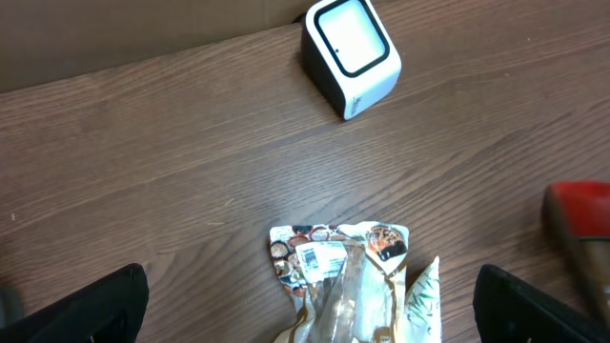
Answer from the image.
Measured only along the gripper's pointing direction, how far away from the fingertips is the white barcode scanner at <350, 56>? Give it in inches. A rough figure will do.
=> The axial distance from the jaws to the white barcode scanner at <350, 56> is 12 in.
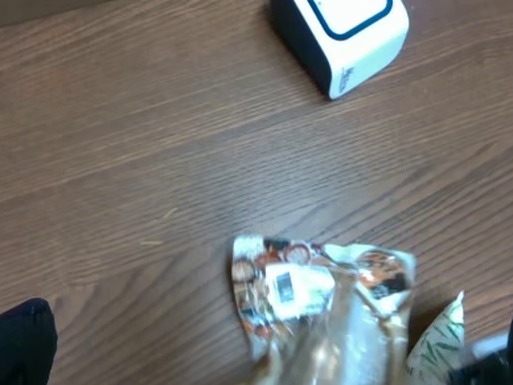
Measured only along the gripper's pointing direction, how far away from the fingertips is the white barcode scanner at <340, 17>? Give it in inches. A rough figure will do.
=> The axial distance from the jaws to the white barcode scanner at <340, 17> is 12 in.
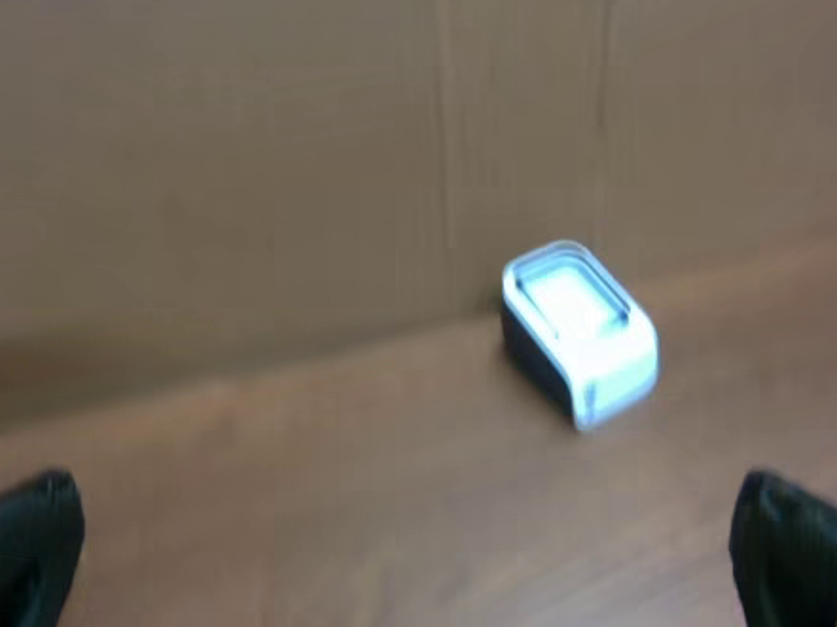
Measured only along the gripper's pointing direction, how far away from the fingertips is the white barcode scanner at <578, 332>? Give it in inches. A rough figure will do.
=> The axial distance from the jaws to the white barcode scanner at <578, 332> is 14 in.
